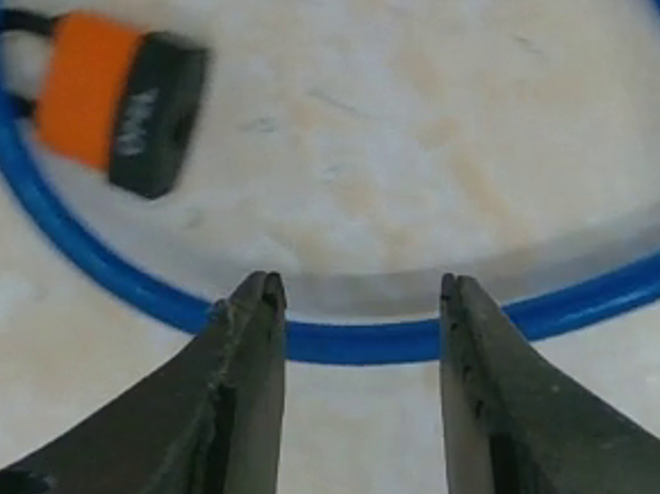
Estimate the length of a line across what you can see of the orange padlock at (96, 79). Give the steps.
Real size ≈ 4.2 cm
Opposite edges: (74, 159), (113, 19)
Apparent size = √((113 − 74)² + (159 − 19)²) = 145 px
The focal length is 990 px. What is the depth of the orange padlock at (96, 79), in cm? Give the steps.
Distance = focal length × real size / apparent size = 990 × 4.2 / 145 = 28.7 cm
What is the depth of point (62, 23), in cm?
27.6
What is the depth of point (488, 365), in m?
0.107
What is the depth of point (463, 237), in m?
0.282
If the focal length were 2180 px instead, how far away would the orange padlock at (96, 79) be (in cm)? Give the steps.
Distance = focal length × real size / apparent size = 2180 × 4.2 / 145 = 63.1 cm
